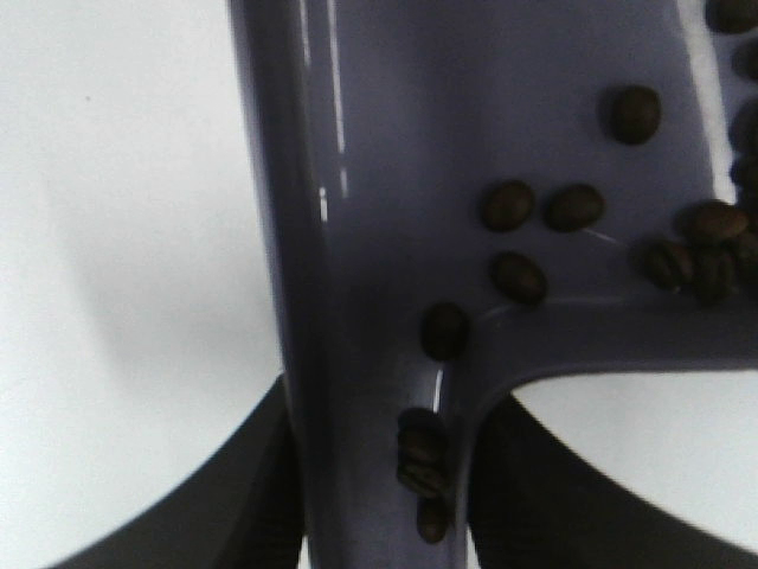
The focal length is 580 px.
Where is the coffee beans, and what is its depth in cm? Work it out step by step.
Position in the image: (514, 208)
Edges: (481, 219), (533, 193)
Apparent size = sqrt((533 - 481)^2 + (219 - 193)^2) = 58 px
Physical size: about 1.1 cm
Depth = focal length * physical size / apparent size = 580 * 1.1 / 58 = 11.0 cm
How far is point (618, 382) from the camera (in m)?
0.13
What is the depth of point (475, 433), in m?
0.10
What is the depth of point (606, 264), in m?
0.12
